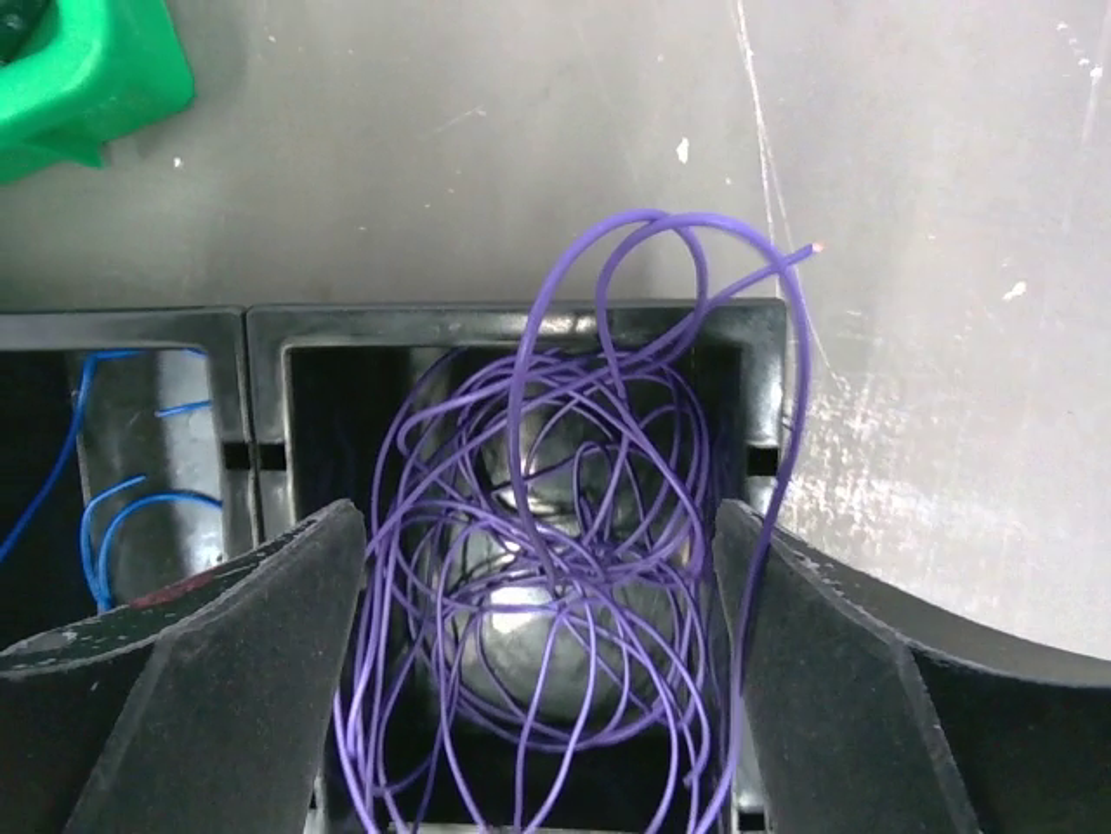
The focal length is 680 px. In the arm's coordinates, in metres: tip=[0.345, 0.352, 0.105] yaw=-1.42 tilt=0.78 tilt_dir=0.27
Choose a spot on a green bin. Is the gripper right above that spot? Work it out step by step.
Green bin: pixel (101, 70)
Going straight down, the gripper lands at: (568, 458)
Error right in the image ≈ -0.113 m
Error up in the image ≈ 0.104 m
Image right, in the arm's axes = (cos(yaw), sin(yaw)) = (cos(-1.42), sin(-1.42)) = (0.150, -0.989)
Image up, in the arm's axes = (-sin(yaw), cos(yaw)) = (0.989, 0.150)
Move = error right * image right + error up * image up = -0.113 * (0.150, -0.989) + 0.104 * (0.989, 0.150) = (0.086, 0.127) m
Target = tip + move = (0.345, 0.352) + (0.086, 0.127) = (0.431, 0.479) m
Length of the move = sqrt(0.086^2 + 0.127^2) = 0.153 m
Lined up (within 0.02 m)? 0.153 >= 0.02, so no
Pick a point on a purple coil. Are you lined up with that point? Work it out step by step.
Purple coil: pixel (473, 551)
Going straight down, the gripper lands at: (568, 458)
Error right in the image ≈ -0.034 m
Error up in the image ≈ -0.034 m
Image right, in the arm's axes = (cos(yaw), sin(yaw)) = (cos(-1.42), sin(-1.42)) = (0.150, -0.989)
Image up, in the arm's axes = (-sin(yaw), cos(yaw)) = (0.989, 0.150)
Move = error right * image right + error up * image up = -0.034 * (0.150, -0.989) + (-0.034) * (0.989, 0.150) = (-0.039, 0.029) m
Target = tip + move = (0.345, 0.352) + (-0.039, 0.029) = (0.306, 0.381) m
Length of the move = sqrt((-0.039)^2 + 0.029^2) = 0.049 m
Lined up (within 0.02 m)? 0.049 >= 0.02, so no
